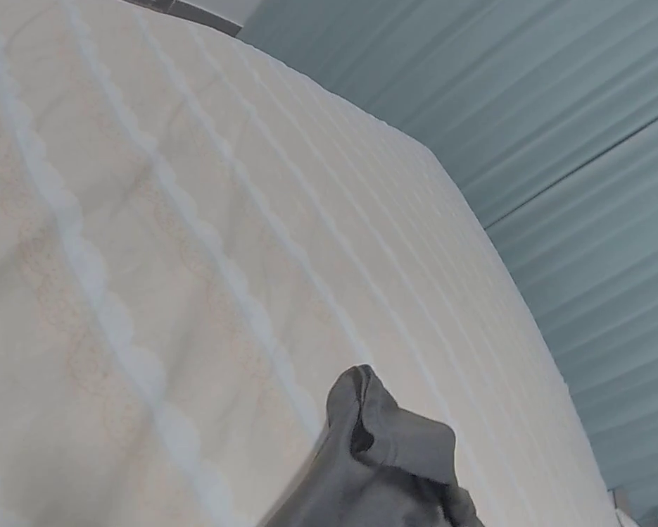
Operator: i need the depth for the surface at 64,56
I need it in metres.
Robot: 0.218
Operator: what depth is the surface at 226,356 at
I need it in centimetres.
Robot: 17.0
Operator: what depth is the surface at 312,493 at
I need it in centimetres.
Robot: 14.4
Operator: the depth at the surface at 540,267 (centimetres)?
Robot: 135.2
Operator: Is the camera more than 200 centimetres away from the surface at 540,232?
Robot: No.
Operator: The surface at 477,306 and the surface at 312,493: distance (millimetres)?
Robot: 505
